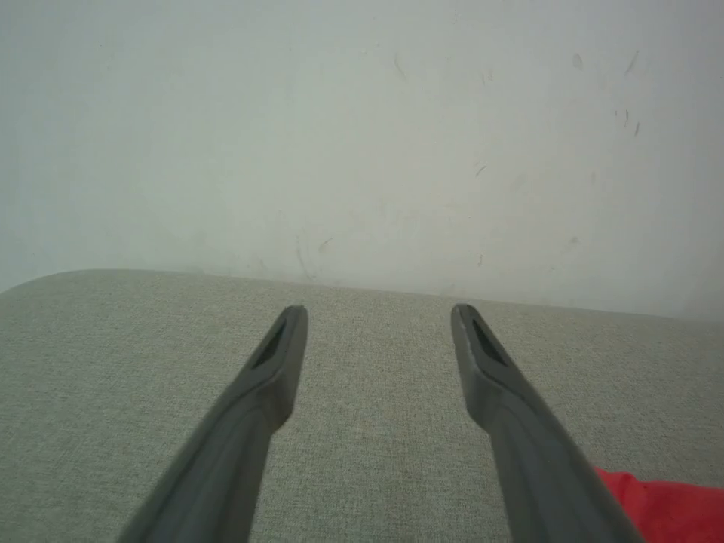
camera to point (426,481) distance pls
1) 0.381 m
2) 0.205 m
2)
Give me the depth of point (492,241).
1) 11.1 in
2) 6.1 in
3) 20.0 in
3)
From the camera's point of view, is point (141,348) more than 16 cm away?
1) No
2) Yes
2)
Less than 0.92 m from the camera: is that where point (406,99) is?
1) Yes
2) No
1)
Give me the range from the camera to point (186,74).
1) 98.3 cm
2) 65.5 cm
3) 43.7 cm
3)
